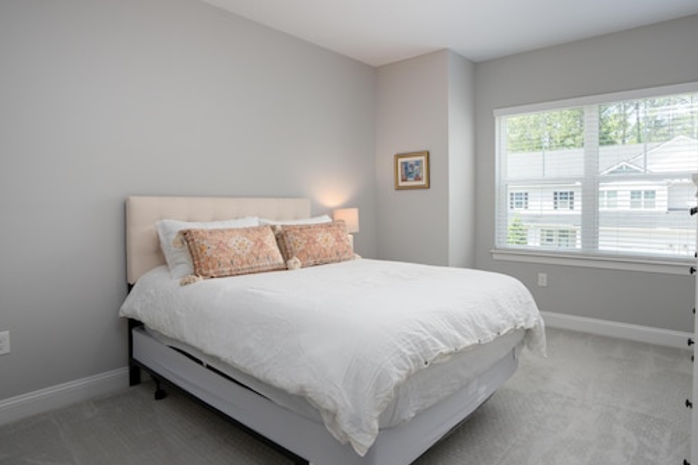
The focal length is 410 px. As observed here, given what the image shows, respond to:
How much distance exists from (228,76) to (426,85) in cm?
191

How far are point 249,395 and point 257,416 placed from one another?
0.31 feet

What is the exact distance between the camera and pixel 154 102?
9.20 feet

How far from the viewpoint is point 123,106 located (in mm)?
2660

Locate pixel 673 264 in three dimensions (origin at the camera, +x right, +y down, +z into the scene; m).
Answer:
(2.64, 0.26, 3.23)

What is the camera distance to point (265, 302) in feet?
6.12

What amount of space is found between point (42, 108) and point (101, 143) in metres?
0.33

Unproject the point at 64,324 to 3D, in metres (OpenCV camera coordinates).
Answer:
(-1.68, 0.54, 2.52)

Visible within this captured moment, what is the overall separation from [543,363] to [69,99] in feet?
11.7

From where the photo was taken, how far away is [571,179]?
375cm

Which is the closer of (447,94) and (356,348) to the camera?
(356,348)

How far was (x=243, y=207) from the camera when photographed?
10.6 feet

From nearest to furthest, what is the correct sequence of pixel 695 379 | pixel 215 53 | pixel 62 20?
pixel 695 379, pixel 62 20, pixel 215 53

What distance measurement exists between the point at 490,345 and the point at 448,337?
0.49 metres

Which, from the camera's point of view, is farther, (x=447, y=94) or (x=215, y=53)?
(x=447, y=94)

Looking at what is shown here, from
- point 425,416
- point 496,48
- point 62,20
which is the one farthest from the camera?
point 496,48

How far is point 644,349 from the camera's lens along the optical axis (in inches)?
127

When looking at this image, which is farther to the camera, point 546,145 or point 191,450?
point 546,145

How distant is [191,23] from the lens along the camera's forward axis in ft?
9.71

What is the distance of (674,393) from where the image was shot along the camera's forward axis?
246 centimetres

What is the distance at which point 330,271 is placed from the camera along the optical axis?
2.63 meters

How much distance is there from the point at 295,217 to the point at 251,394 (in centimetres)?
197

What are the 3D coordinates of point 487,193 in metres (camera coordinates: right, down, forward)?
(1.46, -0.41, 4.22)
